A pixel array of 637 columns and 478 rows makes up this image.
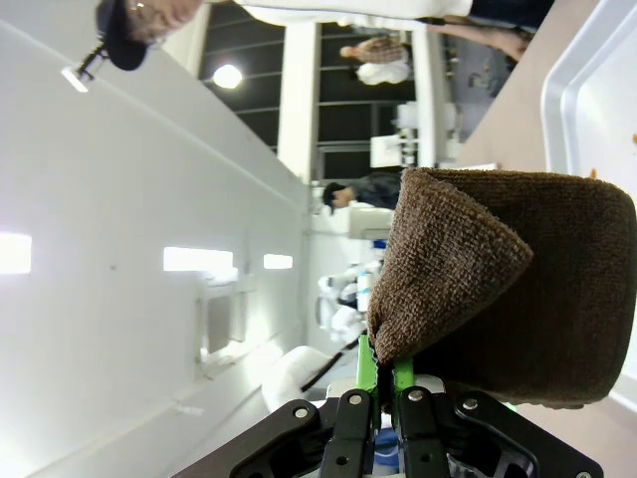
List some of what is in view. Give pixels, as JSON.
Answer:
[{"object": "folded brown cloth", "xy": [507, 289]}]

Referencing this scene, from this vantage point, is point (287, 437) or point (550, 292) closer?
point (287, 437)

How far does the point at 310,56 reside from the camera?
5.741 m

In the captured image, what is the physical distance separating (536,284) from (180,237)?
2770mm

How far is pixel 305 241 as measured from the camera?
621.4 cm

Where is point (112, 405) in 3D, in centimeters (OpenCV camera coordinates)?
(-118.7, 92.5, 179.4)

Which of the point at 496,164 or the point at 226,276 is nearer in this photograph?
the point at 496,164

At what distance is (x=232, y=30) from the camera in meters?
5.781

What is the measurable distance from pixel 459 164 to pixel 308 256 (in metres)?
5.260

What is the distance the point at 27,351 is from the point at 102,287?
2.075ft

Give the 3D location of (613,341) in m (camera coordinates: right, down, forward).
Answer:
(0.115, 0.035, 0.101)

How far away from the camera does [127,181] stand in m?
2.039

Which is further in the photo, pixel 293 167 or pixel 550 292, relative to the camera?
pixel 293 167

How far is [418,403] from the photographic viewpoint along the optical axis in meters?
0.094

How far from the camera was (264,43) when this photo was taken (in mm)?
5775

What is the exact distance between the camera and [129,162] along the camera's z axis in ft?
6.684

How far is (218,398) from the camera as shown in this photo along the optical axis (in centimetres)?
308.2

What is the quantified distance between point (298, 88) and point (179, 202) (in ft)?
13.409
